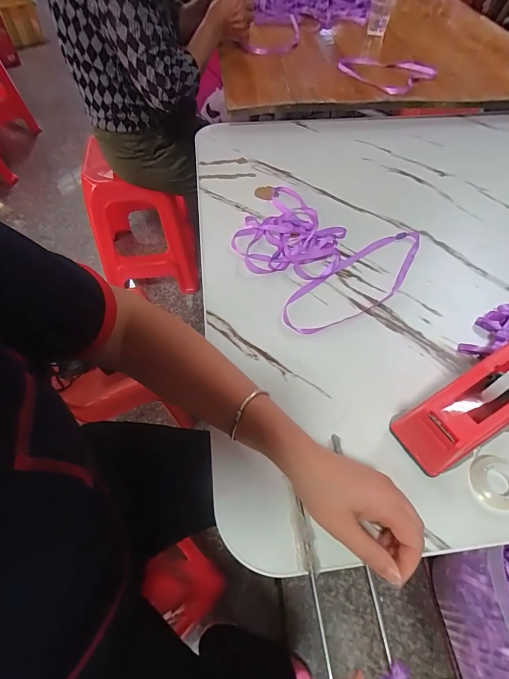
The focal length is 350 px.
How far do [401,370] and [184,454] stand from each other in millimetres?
322

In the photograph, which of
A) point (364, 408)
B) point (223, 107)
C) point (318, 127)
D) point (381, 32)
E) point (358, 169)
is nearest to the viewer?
point (364, 408)

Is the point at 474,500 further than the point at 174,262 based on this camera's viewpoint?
No

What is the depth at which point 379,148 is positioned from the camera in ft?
2.32

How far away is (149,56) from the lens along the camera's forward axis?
738 millimetres

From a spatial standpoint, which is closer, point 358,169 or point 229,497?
point 229,497

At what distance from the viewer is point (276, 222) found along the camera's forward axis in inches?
21.57

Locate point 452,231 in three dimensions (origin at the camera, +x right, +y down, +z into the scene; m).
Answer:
(0.337, -0.184, 0.590)

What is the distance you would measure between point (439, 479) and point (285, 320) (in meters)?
0.24

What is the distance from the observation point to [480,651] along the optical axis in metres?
0.49

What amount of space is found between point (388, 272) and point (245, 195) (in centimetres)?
28.5

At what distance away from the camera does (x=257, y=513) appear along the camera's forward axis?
1.065 ft

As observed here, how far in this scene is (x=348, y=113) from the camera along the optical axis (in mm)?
738

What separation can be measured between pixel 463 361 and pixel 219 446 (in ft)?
1.01

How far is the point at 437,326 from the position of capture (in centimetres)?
45.3

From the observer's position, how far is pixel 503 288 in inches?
19.44

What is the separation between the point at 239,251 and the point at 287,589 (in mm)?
880

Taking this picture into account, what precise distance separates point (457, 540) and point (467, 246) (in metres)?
0.46

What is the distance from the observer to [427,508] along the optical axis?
33.1 cm

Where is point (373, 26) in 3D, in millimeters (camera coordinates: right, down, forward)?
(329, -863, 956)

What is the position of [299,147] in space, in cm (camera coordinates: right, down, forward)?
(9.6, -40.6, 73.3)

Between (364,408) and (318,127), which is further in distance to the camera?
(318,127)

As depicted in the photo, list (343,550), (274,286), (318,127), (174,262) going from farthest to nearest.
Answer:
(174,262), (318,127), (274,286), (343,550)
